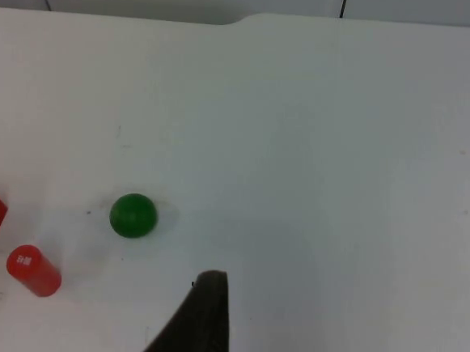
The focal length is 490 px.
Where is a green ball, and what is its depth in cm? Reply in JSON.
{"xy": [133, 215], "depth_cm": 46.3}
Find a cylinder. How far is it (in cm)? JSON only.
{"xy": [34, 269], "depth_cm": 41.0}
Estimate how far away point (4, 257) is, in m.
0.474
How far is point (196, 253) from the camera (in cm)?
48.2
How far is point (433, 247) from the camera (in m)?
0.493
